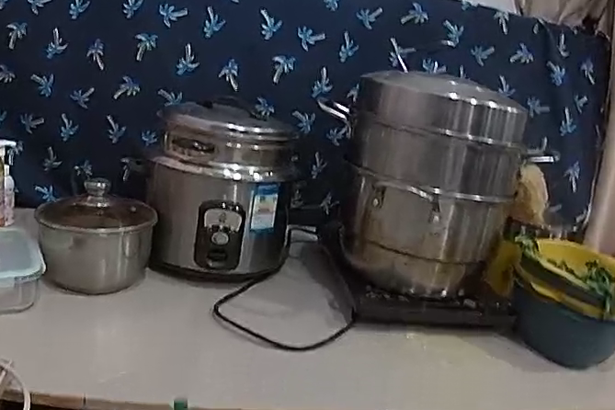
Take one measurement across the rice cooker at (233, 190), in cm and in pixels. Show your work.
True size: about 22.3 cm
Edges: (148, 183), (288, 196)
Apparent size = sqrt((288 - 148)^2 + (196 - 183)^2) = 141 px
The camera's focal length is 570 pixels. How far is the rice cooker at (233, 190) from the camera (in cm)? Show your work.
Distance from the camera = focal length * true size / apparent size = 570 * 22.3 / 141 = 90.1 cm
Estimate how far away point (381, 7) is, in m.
0.991
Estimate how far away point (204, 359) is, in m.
0.699
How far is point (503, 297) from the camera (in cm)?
88.4
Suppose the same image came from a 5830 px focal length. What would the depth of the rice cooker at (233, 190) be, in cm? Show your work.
Distance from the camera = focal length * true size / apparent size = 5830 * 22.3 / 141 = 922.0 cm
